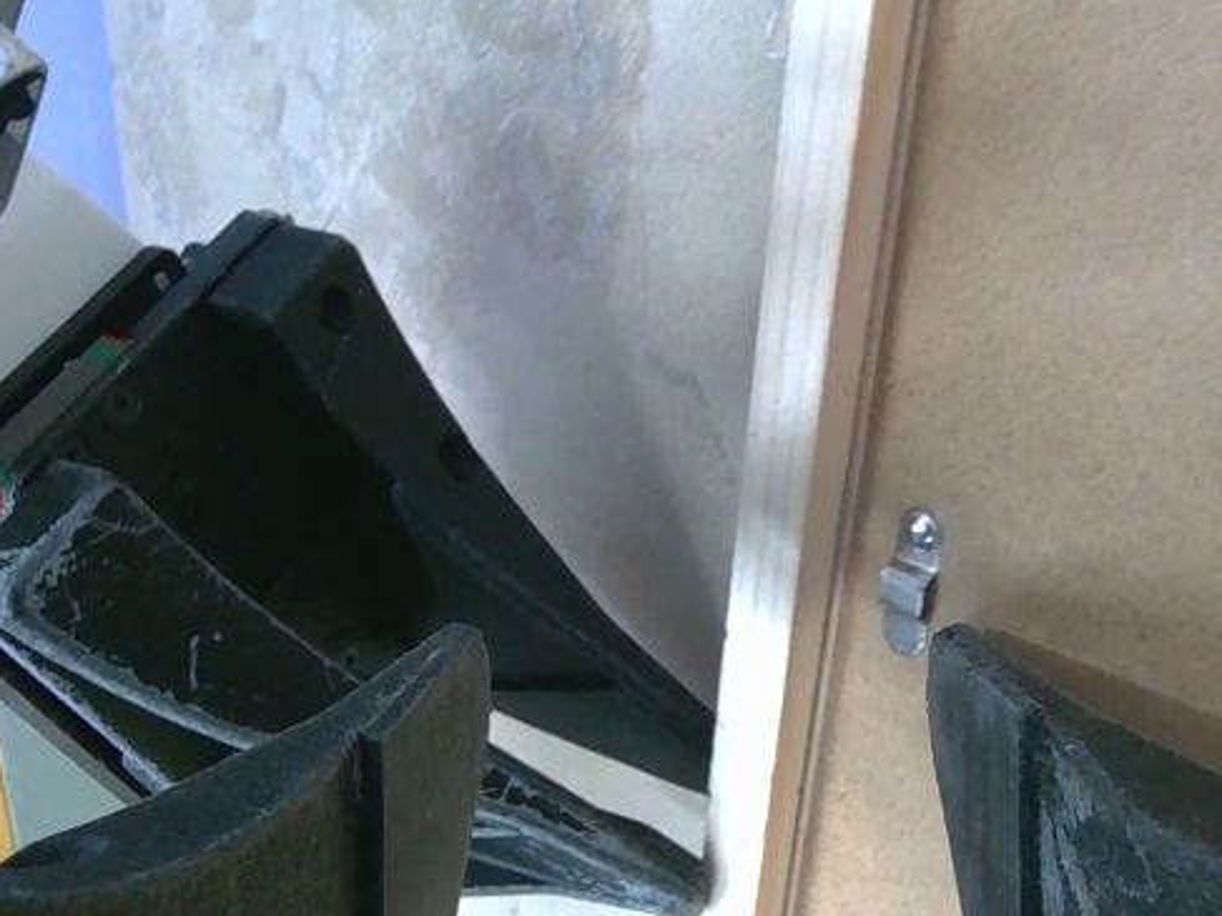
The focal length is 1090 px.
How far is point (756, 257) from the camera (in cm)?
18.2
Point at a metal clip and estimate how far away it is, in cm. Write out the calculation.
Pixel: (917, 555)
Opposite edges: (895, 654), (919, 508)
Apparent span = sqrt((919 - 895)^2 + (654 - 508)^2) = 148 px
Real span ≈ 2.3 cm
Distance from the camera = focal length * real span / apparent span = 1090 * 2.3 / 148 = 16.9 cm
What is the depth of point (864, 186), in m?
0.143
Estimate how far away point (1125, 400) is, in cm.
13.0
